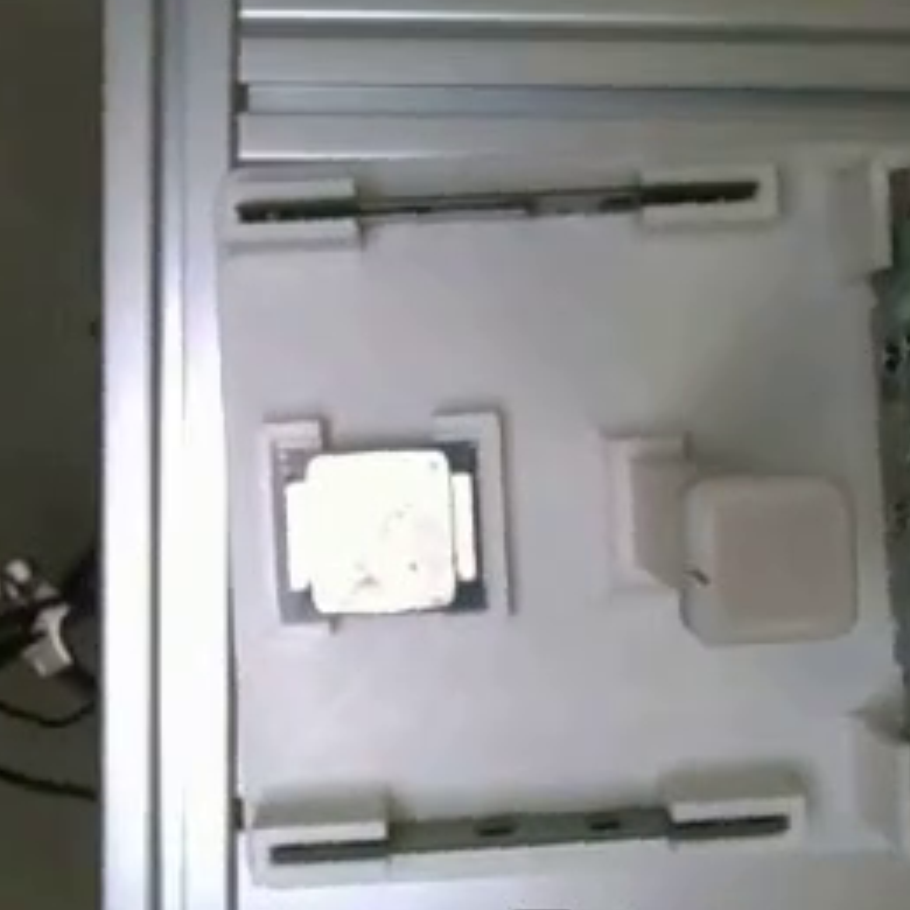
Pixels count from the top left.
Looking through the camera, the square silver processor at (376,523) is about 365 millimeters away.
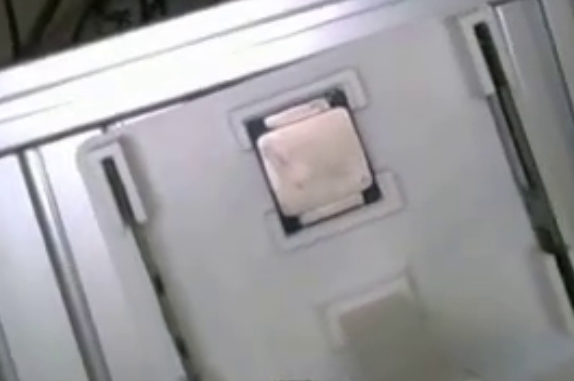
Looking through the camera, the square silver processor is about 367 millimeters away.
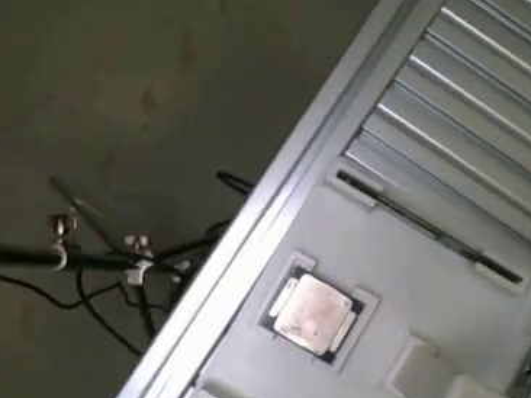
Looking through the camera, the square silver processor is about 366 millimeters away.
